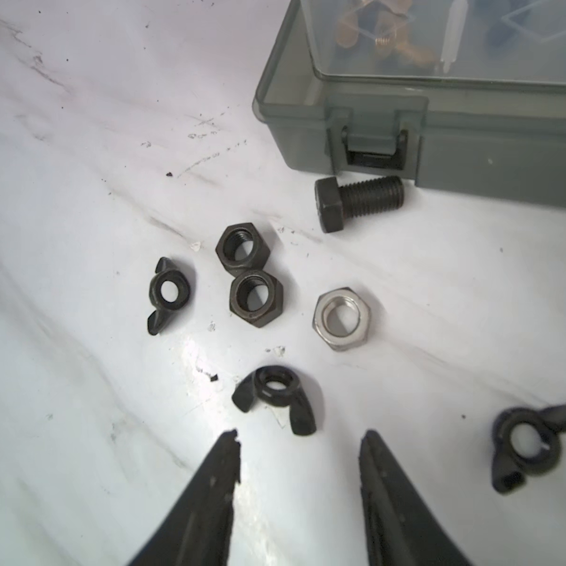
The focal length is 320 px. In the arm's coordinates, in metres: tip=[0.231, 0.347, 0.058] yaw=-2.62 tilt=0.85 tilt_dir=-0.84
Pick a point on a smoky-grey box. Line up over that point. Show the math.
Smoky-grey box: at (541, 162)
Spot straight below the gripper: (314, 432)
Gap right in the picture ~ 0.091 m
Gap up in the picture ~ 0.087 m
Picture right, in the arm's axes = (cos(yaw), sin(yaw)) = (cos(-2.62), sin(-2.62)) = (-0.867, -0.498)
Picture up, in the arm's axes = (-sin(yaw), cos(yaw)) = (0.498, -0.867)
Move = gap right * picture right + gap up * picture up = 0.091 * (-0.867, -0.498) + 0.087 * (0.498, -0.867) = (-0.036, -0.121) m
New position = tip + move = (0.231, 0.347) + (-0.036, -0.121) = (0.195, 0.226) m
Distance to move = sqrt((-0.036)**2 + (-0.121)**2) = 0.126 m
Already lined up (within 0.02 m)? 0.126 >= 0.02, so no
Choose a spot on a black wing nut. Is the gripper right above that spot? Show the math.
Black wing nut: at (275, 396)
Spot straight below the gripper: (314, 432)
Gap right in the picture ~ -0.014 m
Gap up in the picture ~ 0.013 m
Picture right, in the arm's axes = (cos(yaw), sin(yaw)) = (cos(-2.62), sin(-2.62)) = (-0.867, -0.498)
Picture up, in the arm's axes = (-sin(yaw), cos(yaw)) = (0.498, -0.867)
Move = gap right * picture right + gap up * picture up = -0.014 * (-0.867, -0.498) + 0.013 * (0.498, -0.867) = (0.019, -0.004) m
New position = tip + move = (0.231, 0.347) + (0.019, -0.004) = (0.250, 0.343) m
Distance to move = sqrt(0.019**2 + (-0.004)**2) = 0.019 m
Lined up (within 0.02 m)? 0.019 < 0.02, so yes
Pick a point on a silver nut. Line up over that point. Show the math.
Silver nut: at (341, 319)
Spot straight below the gripper: (314, 432)
Gap right in the picture ~ 0.013 m
Gap up in the picture ~ 0.044 m
Picture right, in the arm's axes = (cos(yaw), sin(yaw)) = (cos(-2.62), sin(-2.62)) = (-0.867, -0.498)
Picture up, in the arm's axes = (-sin(yaw), cos(yaw)) = (0.498, -0.867)
Move = gap right * picture right + gap up * picture up = 0.013 * (-0.867, -0.498) + 0.044 * (0.498, -0.867) = (0.011, -0.045) m
New position = tip + move = (0.231, 0.347) + (0.011, -0.045) = (0.242, 0.302) m
Distance to move = sqrt(0.011**2 + (-0.045)**2) = 0.046 m
Already lined up (within 0.02 m)? 0.046 >= 0.02, so no
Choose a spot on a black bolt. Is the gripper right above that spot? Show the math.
Black bolt: at (359, 200)
Spot straight below the gripper: (314, 432)
Gap right in the picture ~ 0.026 m
Gap up in the picture ~ 0.093 m
Picture right, in the arm's axes = (cos(yaw), sin(yaw)) = (cos(-2.62), sin(-2.62)) = (-0.867, -0.498)
Picture up, in the arm's axes = (-sin(yaw), cos(yaw)) = (0.498, -0.867)
Move = gap right * picture right + gap up * picture up = 0.026 * (-0.867, -0.498) + 0.093 * (0.498, -0.867) = (0.024, -0.094) m
New position = tip + move = (0.231, 0.347) + (0.024, -0.094) = (0.255, 0.253) m
Distance to move = sqrt(0.024**2 + (-0.094)**2) = 0.097 m
Lined up (within 0.02 m)? 0.097 >= 0.02, so no
